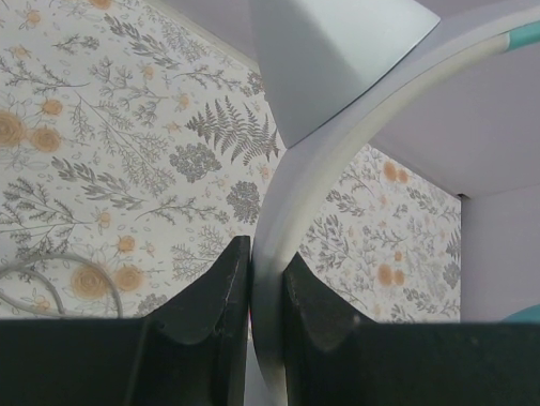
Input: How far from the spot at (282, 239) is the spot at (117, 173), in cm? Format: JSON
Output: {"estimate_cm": 42.2}
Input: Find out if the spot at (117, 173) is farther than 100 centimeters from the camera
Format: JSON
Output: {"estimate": false}
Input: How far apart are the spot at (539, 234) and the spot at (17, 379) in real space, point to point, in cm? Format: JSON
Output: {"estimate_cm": 99.6}
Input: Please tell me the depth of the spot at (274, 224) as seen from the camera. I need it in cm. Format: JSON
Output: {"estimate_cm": 11.4}
